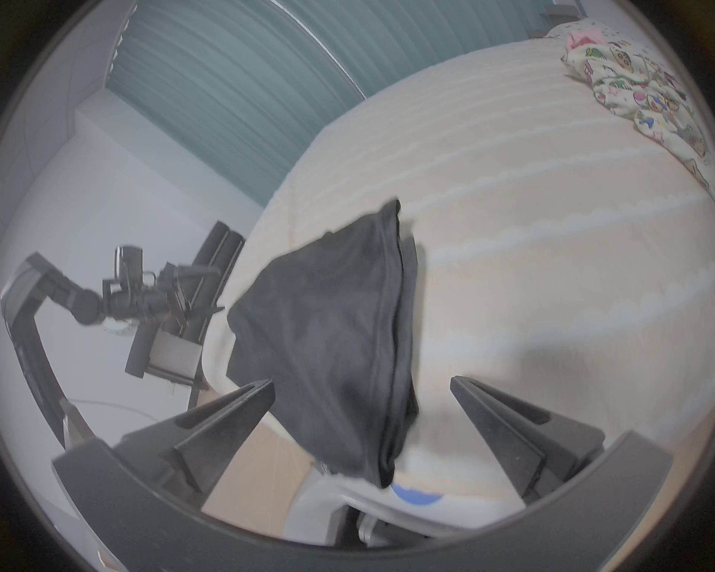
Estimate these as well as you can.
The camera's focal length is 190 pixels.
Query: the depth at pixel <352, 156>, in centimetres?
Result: 40.1 centimetres.
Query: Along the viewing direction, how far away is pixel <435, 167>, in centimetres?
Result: 21.2 centimetres.
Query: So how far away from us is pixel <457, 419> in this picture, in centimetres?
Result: 9.5 centimetres.
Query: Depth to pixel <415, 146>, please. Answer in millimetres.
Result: 264 millimetres.
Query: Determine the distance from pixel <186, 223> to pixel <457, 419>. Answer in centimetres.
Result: 239.6 centimetres.
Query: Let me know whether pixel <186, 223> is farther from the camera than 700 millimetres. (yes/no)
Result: Yes.
